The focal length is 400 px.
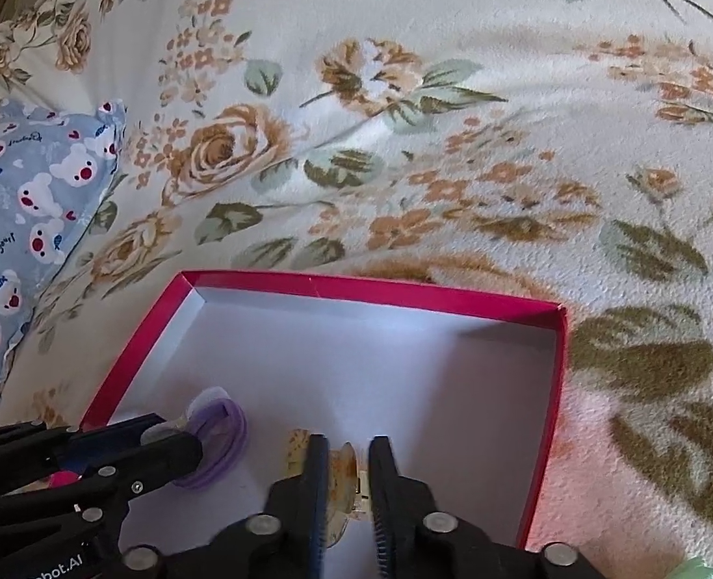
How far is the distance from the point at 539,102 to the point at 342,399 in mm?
289

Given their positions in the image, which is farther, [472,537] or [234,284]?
[234,284]

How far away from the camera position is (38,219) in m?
0.428

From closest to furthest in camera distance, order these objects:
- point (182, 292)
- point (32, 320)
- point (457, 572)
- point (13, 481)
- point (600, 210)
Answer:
1. point (457, 572)
2. point (13, 481)
3. point (600, 210)
4. point (182, 292)
5. point (32, 320)

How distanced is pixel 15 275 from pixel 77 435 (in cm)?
43.3

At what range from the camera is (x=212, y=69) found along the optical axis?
388 millimetres

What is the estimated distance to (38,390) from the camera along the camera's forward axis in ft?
1.005

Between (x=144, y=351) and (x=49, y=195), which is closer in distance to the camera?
(x=144, y=351)

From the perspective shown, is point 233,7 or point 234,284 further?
point 233,7

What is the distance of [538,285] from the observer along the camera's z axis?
187 mm

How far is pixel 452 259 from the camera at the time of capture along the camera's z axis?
0.720 feet

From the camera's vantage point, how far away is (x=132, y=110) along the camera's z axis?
1.568ft

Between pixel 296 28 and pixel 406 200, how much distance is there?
0.233 meters

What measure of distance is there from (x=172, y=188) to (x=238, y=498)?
1.332ft

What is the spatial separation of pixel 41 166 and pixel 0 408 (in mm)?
345

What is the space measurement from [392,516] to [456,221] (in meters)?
0.200

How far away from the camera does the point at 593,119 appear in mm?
253

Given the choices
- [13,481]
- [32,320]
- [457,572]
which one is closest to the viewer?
[457,572]

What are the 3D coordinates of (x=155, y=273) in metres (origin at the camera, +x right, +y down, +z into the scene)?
(-0.184, -0.019, 0.335)

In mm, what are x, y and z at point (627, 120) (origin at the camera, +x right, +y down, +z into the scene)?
(209, -139, 238)

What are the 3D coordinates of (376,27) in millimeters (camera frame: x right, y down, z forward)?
(21, -249, 319)

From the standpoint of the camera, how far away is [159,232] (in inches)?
15.50

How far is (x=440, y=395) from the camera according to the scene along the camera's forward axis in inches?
6.06
